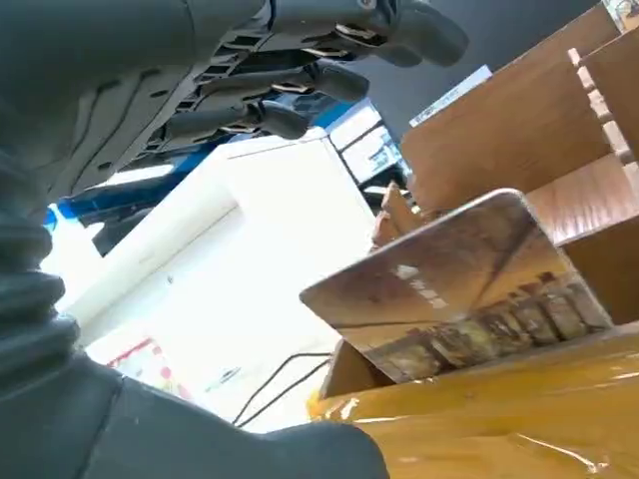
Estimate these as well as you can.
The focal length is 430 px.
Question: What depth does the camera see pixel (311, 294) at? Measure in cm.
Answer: 10 centimeters

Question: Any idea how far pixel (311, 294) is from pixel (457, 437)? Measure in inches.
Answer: 2 inches

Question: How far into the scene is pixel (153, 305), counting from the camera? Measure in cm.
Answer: 80 centimeters

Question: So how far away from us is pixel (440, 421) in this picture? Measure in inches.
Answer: 4 inches

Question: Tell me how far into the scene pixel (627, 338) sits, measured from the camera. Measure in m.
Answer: 0.08 meters

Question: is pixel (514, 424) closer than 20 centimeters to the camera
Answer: yes

